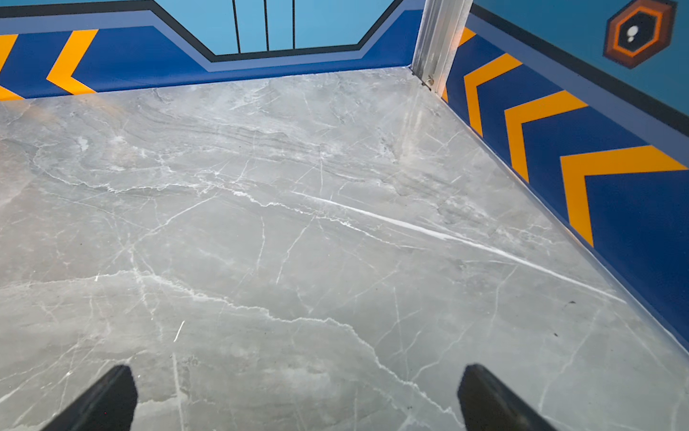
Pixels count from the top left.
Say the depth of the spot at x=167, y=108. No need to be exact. Maybe 324 millimetres.
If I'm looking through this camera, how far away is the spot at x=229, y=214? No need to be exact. Depth: 239 millimetres.
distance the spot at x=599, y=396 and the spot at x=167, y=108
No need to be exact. Straight line: 403 millimetres.
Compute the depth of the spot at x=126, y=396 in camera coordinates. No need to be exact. Depth: 83 millimetres.
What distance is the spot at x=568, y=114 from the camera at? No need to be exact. The camera is 319 millimetres from the spot at x=568, y=114.
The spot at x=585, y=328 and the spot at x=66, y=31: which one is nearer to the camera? The spot at x=585, y=328 is closer.
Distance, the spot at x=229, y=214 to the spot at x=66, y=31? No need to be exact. Roughly 306 millimetres in a straight line.
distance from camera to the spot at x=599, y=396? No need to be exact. It's about 190 millimetres away.
